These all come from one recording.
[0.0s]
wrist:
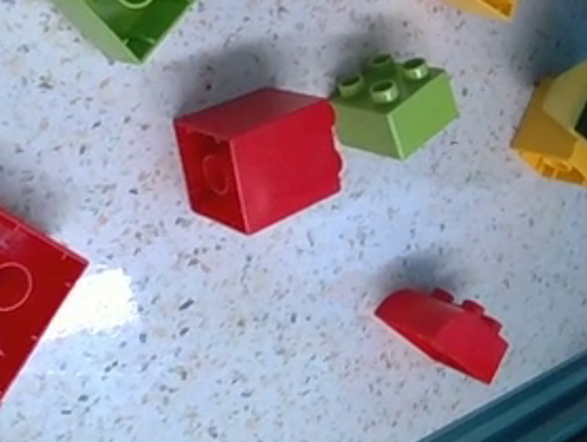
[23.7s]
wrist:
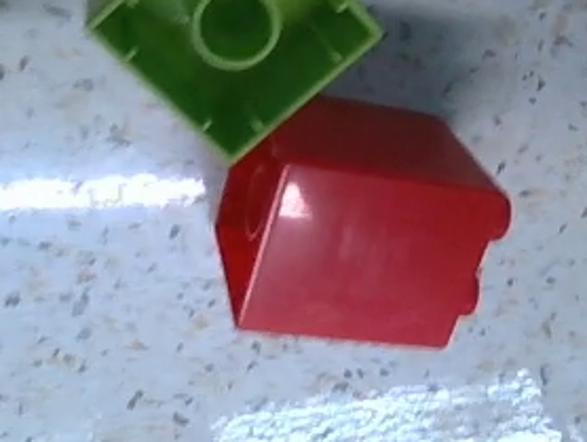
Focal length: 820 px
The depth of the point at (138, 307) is 7 inches.
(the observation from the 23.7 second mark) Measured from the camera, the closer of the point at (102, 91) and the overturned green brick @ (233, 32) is the overturned green brick @ (233, 32).
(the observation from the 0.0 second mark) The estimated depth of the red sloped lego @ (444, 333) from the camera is 13 inches.
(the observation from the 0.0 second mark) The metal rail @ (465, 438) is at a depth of 16 inches.
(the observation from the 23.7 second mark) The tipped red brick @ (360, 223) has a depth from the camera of 5 inches.
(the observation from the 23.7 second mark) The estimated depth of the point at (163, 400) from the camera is 7 inches.
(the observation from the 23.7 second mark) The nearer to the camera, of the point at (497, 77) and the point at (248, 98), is the point at (248, 98).
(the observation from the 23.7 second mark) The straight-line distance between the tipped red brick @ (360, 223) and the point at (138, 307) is 2 inches.
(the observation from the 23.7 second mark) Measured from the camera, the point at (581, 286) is 7 inches away.
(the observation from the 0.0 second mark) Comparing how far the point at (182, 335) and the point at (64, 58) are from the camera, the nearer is the point at (64, 58).
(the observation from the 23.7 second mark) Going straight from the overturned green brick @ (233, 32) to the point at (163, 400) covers 4 inches.
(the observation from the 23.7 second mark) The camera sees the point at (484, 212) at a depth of 5 inches.
